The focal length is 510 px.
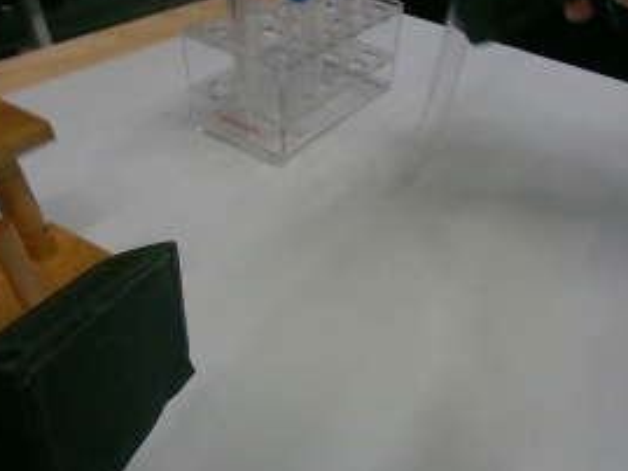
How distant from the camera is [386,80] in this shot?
44.4 centimetres

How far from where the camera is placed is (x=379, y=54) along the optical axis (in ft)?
1.388

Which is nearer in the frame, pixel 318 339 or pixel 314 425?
pixel 314 425

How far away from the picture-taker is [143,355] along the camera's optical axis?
80 mm

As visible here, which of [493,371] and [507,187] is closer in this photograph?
[493,371]

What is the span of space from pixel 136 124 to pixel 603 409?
1.143 ft

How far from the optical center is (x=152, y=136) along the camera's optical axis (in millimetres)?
375

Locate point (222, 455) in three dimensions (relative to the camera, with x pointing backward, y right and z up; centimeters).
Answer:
(-20.5, -3.5, -8.7)

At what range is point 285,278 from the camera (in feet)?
0.906

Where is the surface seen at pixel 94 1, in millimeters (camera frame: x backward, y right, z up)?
(-2215, -882, 956)

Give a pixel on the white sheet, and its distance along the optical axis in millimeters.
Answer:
[451,313], 258 millimeters

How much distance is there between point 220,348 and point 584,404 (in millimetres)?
171

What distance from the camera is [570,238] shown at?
303mm

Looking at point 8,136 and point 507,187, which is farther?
point 507,187

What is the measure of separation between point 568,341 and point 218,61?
374mm

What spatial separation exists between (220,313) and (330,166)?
5.58 inches

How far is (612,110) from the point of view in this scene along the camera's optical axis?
0.434 metres

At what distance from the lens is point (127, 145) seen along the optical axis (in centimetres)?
36.5
